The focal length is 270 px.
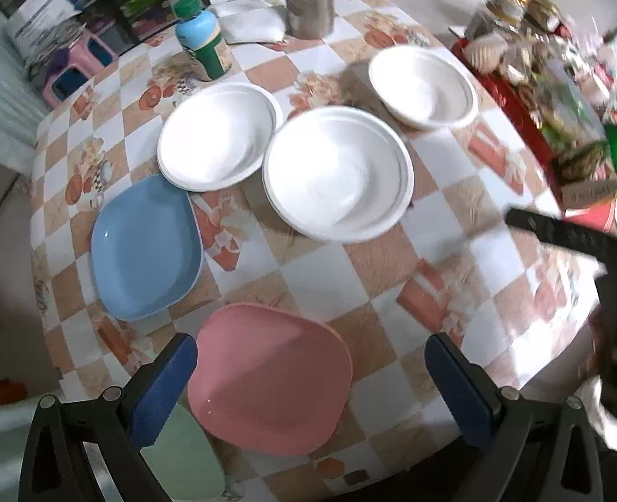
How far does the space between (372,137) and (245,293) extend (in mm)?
189

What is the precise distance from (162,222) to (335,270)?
0.587 ft

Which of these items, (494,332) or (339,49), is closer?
(494,332)

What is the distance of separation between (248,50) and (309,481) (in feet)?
1.729

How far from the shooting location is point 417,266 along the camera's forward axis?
250mm

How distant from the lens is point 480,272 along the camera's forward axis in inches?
9.90

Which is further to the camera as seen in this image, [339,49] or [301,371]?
[339,49]

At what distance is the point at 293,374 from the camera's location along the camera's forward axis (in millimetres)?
230

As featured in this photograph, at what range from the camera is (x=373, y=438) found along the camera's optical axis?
221 mm

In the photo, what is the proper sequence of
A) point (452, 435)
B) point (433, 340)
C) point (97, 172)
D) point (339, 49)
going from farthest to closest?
point (339, 49) > point (97, 172) > point (452, 435) > point (433, 340)

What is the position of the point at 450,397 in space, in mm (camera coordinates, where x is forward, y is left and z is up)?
(76, -50, -51)

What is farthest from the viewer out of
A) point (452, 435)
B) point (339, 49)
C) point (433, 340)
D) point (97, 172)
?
point (339, 49)

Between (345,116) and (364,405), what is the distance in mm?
276

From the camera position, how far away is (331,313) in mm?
241

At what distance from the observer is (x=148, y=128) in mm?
264

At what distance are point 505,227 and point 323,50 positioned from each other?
32.1 cm

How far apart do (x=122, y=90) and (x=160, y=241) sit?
26.1cm

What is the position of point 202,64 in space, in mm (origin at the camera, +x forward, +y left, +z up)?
(254, 129, 228)

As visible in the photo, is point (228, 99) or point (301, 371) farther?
point (228, 99)

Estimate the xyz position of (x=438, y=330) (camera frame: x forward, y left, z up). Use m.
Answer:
(0.241, -0.131, -0.079)

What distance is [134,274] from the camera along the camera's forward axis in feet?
0.774

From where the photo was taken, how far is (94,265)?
228 millimetres

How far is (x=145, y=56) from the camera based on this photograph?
285 mm
